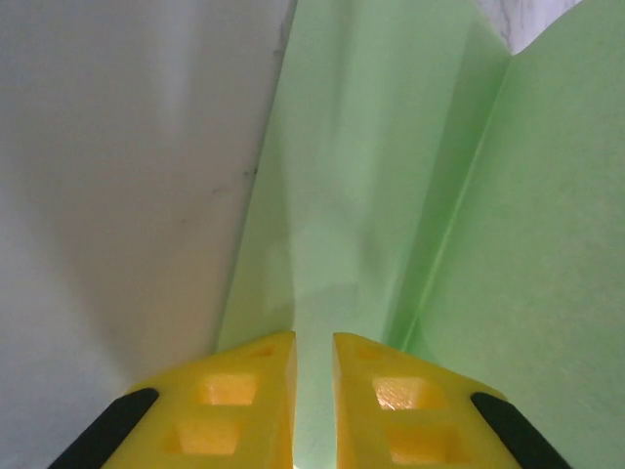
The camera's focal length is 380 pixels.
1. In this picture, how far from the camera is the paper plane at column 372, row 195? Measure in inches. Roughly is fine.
4 inches
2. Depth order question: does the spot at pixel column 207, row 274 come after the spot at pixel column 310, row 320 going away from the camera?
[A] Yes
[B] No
[B]
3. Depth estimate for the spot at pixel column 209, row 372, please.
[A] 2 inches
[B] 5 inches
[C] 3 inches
[C]
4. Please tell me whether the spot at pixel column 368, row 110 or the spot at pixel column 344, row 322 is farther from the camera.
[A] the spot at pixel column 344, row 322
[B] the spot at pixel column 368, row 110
[A]
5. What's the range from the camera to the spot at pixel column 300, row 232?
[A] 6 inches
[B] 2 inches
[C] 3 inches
[C]
